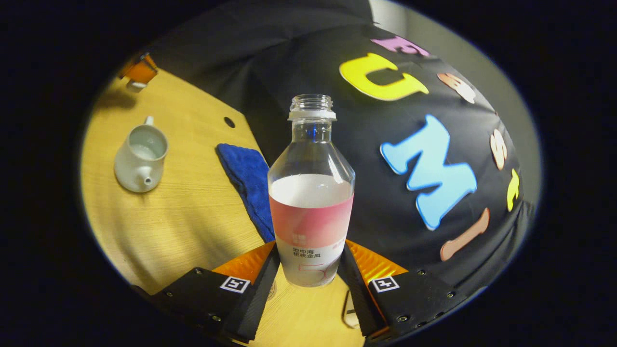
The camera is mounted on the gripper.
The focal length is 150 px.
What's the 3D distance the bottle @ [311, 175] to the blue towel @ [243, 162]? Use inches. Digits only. 12.7
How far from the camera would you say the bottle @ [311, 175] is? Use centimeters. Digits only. 8.0
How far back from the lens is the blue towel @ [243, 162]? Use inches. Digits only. 13.9
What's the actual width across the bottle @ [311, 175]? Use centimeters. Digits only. 4.9
